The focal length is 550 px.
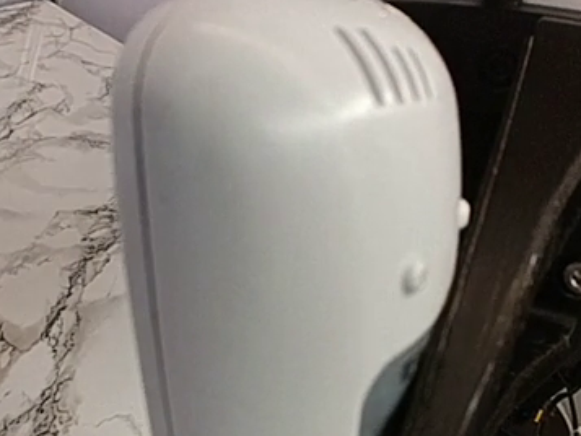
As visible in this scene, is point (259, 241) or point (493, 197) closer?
point (259, 241)

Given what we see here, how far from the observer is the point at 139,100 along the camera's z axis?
0.035m

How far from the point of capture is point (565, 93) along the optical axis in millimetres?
69

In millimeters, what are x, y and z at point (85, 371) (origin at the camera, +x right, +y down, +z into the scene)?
(-130, 94, 321)

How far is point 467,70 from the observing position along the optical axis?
0.308 ft

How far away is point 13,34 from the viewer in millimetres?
585

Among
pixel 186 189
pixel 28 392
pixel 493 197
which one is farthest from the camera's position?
pixel 28 392

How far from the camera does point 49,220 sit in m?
0.401

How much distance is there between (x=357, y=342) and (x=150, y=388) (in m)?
0.018

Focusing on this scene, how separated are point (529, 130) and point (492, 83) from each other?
0.098 feet

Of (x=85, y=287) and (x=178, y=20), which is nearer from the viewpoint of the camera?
(x=178, y=20)

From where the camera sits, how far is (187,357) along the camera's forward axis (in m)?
0.040

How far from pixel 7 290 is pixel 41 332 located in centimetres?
4.0

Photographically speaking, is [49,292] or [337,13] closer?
[337,13]

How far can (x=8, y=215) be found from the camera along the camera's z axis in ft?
1.259

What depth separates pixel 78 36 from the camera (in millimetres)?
649

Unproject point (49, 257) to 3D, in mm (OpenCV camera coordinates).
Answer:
(-175, 26, 373)

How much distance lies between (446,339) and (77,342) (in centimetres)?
33.0

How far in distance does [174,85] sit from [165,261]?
1.2cm

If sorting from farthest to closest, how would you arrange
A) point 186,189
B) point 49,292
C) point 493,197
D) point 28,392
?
point 49,292 → point 28,392 → point 493,197 → point 186,189

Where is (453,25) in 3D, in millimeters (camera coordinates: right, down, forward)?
(29, -35, 93)

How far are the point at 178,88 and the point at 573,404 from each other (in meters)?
0.636

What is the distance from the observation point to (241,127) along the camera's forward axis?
0.034 meters
